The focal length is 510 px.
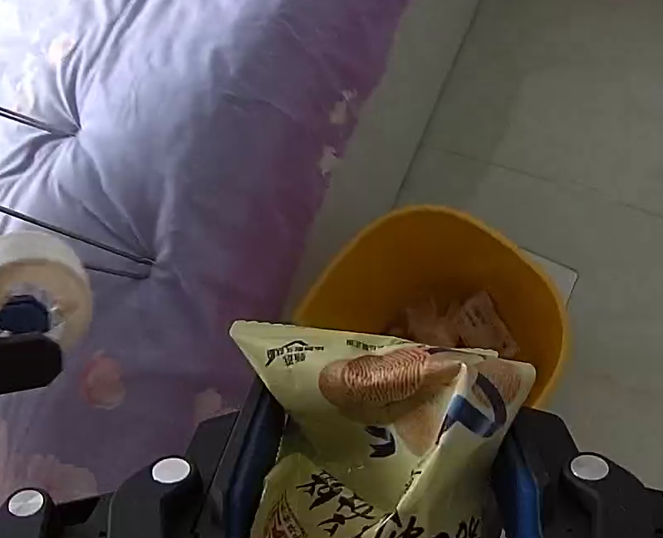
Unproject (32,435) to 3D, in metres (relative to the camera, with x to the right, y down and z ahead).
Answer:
(-0.264, 0.147, 0.377)

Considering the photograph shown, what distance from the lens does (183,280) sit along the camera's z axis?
398 millimetres

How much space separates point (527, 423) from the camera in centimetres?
8.7

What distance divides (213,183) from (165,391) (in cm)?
17.4

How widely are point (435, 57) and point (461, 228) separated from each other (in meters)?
0.491

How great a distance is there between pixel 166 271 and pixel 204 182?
7.9cm

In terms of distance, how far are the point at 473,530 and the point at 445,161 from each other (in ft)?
2.649

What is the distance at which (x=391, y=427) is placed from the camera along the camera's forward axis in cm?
9.4

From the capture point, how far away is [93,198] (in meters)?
0.441

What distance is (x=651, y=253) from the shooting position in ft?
2.227

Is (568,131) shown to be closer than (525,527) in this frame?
No

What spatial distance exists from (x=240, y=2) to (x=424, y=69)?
0.433 metres

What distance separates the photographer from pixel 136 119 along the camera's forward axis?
1.414 ft

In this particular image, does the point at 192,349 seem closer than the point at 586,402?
Yes

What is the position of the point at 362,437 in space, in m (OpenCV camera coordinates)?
(0.006, 0.033, 0.096)

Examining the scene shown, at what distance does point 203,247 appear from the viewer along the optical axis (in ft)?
1.321

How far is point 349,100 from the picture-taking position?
0.479 meters

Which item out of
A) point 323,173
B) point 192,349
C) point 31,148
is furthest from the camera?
point 31,148

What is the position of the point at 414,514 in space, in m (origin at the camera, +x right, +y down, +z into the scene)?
(0.013, 0.042, 0.079)

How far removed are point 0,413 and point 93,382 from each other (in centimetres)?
13.2

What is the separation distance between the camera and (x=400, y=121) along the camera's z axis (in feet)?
2.493

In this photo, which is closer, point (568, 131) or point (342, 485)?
point (342, 485)

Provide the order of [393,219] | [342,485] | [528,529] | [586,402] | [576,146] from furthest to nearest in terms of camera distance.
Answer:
[576,146]
[586,402]
[393,219]
[342,485]
[528,529]
